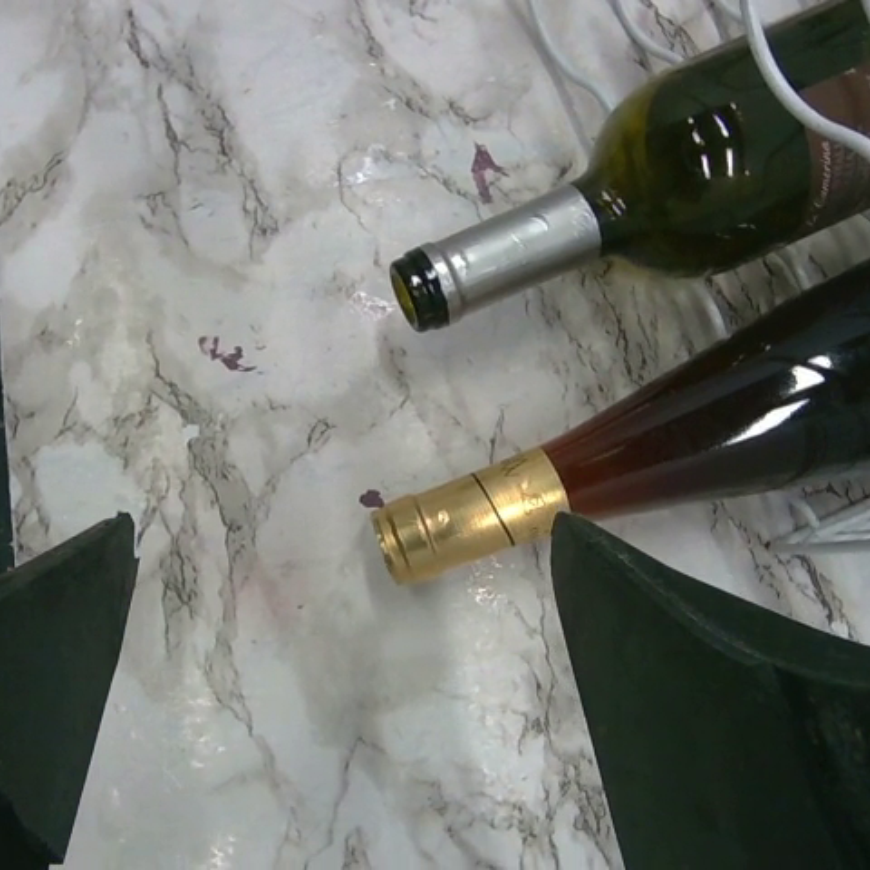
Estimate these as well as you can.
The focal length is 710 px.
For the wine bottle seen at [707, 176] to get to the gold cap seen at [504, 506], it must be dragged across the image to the left.
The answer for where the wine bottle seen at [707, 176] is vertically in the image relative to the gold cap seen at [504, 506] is up.
